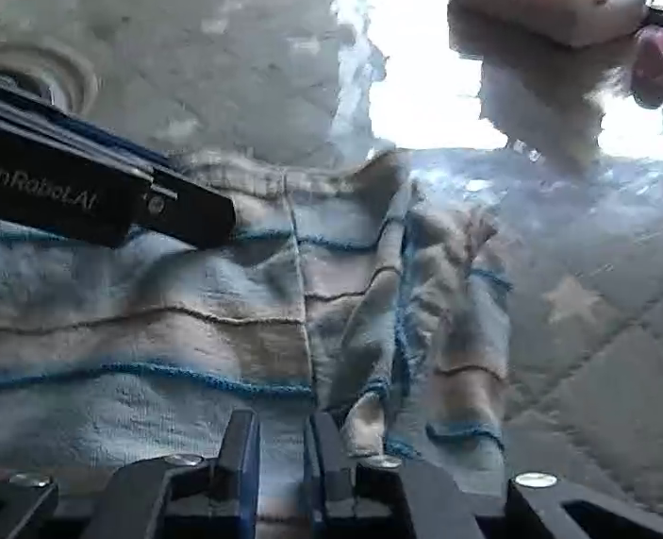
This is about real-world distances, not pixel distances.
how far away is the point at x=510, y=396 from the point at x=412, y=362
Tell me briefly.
Looks like 4.3cm.
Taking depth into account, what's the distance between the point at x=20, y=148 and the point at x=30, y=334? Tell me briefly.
Roughly 8.8cm.
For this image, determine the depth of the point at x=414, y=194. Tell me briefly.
About 23.4cm.
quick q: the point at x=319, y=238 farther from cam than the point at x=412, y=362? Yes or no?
Yes.
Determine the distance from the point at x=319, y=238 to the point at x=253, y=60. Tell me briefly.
Estimated: 21.5cm.
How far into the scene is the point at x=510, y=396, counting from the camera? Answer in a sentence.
It's about 21.2cm away.
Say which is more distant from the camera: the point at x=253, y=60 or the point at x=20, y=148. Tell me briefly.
the point at x=253, y=60
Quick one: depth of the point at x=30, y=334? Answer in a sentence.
It's about 20.4cm away.
